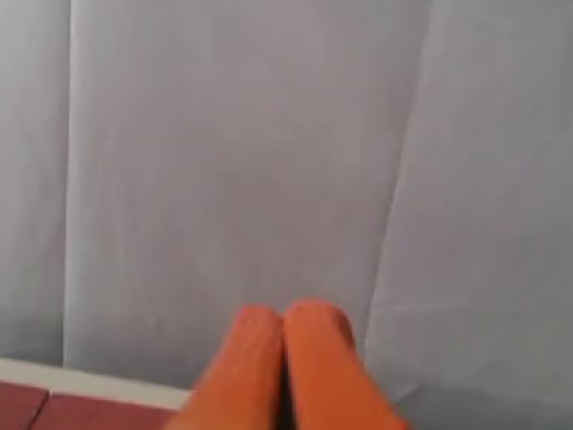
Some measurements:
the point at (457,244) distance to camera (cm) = 57.5
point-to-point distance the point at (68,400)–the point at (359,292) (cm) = 22.4
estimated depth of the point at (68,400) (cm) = 52.8
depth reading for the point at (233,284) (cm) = 62.3
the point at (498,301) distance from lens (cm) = 58.9
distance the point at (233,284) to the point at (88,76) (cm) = 19.6
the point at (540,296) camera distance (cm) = 58.1
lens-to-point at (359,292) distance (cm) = 60.5
